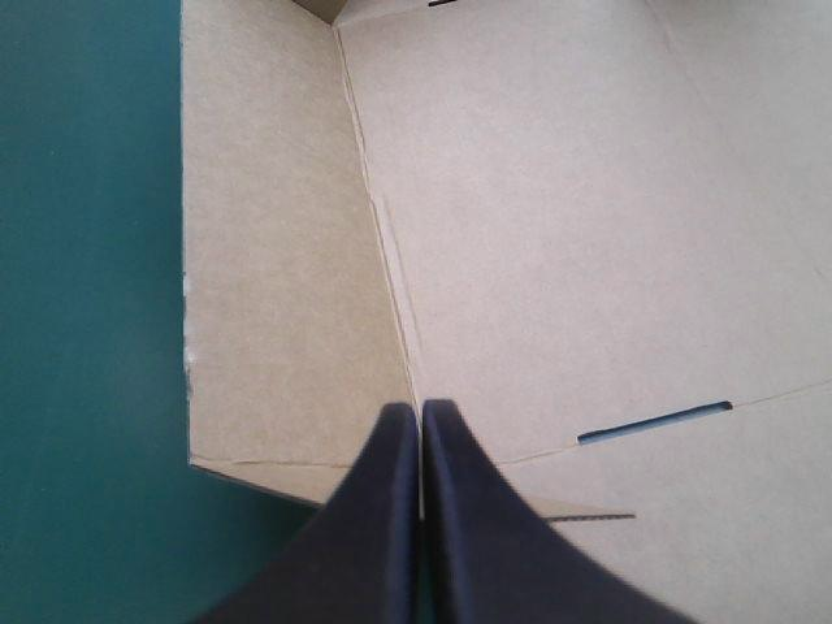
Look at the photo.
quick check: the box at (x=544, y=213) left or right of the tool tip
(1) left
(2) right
2

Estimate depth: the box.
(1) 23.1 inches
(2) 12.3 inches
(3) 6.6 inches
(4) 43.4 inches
2

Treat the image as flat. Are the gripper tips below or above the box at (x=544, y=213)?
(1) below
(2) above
1

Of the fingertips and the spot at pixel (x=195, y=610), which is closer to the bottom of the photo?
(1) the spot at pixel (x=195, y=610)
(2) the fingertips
1

